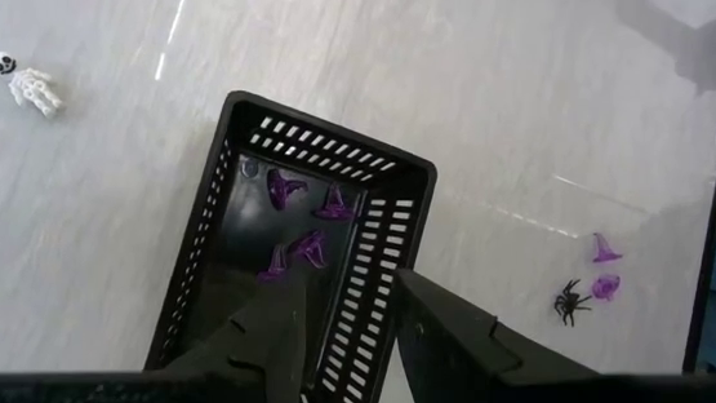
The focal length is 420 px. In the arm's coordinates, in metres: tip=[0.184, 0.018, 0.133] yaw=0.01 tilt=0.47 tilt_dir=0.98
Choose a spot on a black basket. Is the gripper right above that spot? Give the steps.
Black basket: pixel (271, 136)
Spot straight below the gripper: (266, 253)
Offset right in the picture ≈ -0.002 m
Offset up in the picture ≈ 0.062 m
Picture right, in the arm's axes = (cos(yaw), sin(yaw)) = (cos(0.01), sin(0.01)) = (1.000, 0.010)
Picture up, in the arm's axes = (-sin(yaw), cos(yaw)) = (-0.010, 1.000)
Move = offset right × picture right + offset up × picture up = -0.002 × (1.000, 0.010) + 0.062 × (-0.010, 1.000) = (-0.003, 0.062) m
Target = tip + move = (0.184, 0.018) + (-0.003, 0.062) = (0.181, 0.080) m
Length of the move = √((-0.003)² + 0.062²) = 0.062 m
Lined up (within 0.02 m)? 0.062 ≥ 0.02, so no
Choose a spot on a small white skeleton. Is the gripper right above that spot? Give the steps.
Small white skeleton: pixel (30, 88)
Spot straight below the gripper: (266, 253)
Offset right in the picture ≈ -0.118 m
Offset up in the picture ≈ 0.082 m
Picture right, in the arm's axes = (cos(yaw), sin(yaw)) = (cos(0.01), sin(0.01)) = (1.000, 0.010)
Picture up, in the arm's axes = (-sin(yaw), cos(yaw)) = (-0.010, 1.000)
Move = offset right × picture right + offset up × picture up = -0.118 × (1.000, 0.010) + 0.082 × (-0.010, 1.000) = (-0.119, 0.081) m
Target = tip + move = (0.184, 0.018) + (-0.119, 0.081) = (0.065, 0.099) m
Length of the move = √((-0.119)² + 0.081²) = 0.144 m
Lined up (within 0.02 m)? 0.144 ≥ 0.02, so no
